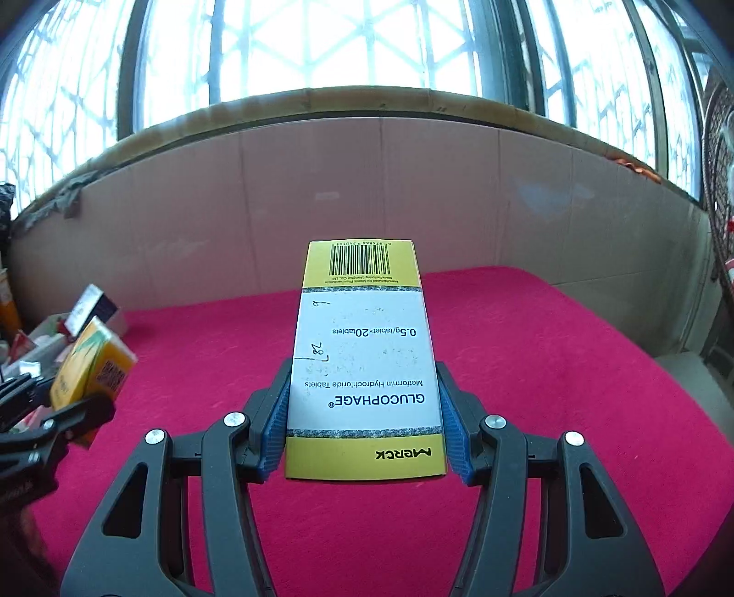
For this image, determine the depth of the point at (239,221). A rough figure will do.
The z-distance from the camera to the point at (239,221) is 14 inches.
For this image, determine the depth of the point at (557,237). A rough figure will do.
The z-distance from the camera to the point at (557,237) is 18 inches.
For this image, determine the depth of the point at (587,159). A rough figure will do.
The z-distance from the camera to the point at (587,159) is 15 inches.
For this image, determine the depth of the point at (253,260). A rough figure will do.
The z-distance from the camera to the point at (253,260) is 15 inches.
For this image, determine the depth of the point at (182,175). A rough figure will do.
The z-distance from the camera to the point at (182,175) is 13 inches.
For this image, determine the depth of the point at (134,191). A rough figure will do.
The z-distance from the camera to the point at (134,191) is 12 inches.
